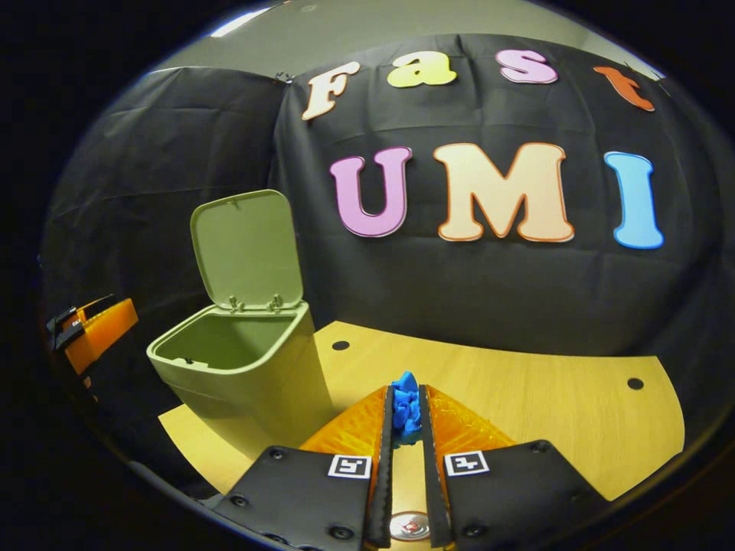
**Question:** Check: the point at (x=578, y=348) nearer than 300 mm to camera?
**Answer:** no

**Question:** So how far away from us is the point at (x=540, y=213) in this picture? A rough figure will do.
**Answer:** 492 mm

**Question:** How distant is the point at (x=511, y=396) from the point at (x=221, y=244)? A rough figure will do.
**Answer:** 643 mm

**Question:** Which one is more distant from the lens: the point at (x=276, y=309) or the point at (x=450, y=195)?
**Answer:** the point at (x=450, y=195)

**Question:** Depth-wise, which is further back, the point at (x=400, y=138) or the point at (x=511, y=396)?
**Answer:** the point at (x=400, y=138)

